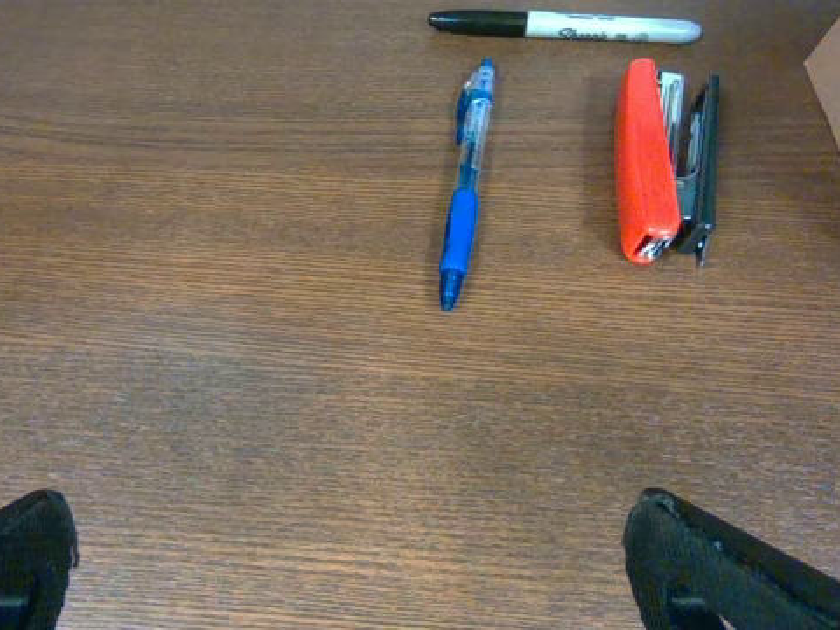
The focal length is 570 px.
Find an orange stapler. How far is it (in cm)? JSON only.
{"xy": [664, 182], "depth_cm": 22.4}
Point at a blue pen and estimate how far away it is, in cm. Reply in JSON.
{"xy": [473, 105], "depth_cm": 26.7}
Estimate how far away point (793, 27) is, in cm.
29.2
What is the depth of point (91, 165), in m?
0.275
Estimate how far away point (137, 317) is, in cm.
23.5
